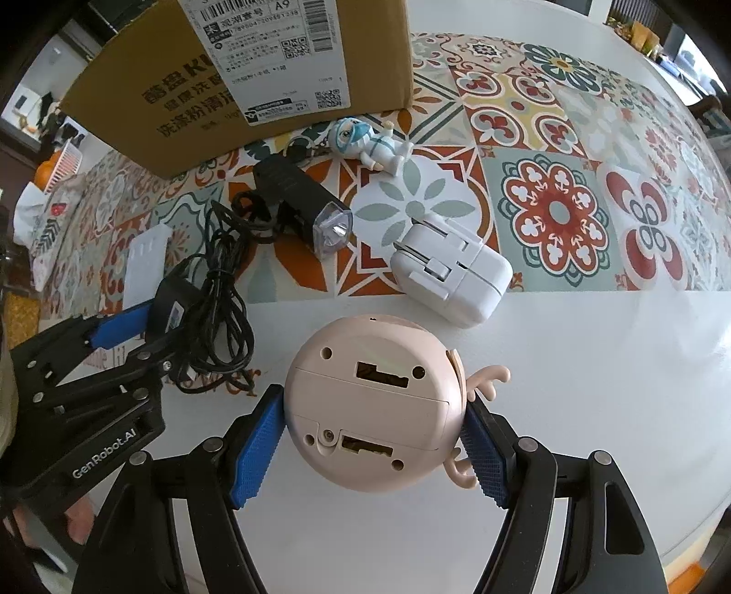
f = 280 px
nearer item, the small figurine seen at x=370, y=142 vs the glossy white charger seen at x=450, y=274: The glossy white charger.
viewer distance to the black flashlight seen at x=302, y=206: 12.9 cm.
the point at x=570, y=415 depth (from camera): 12.0 cm.
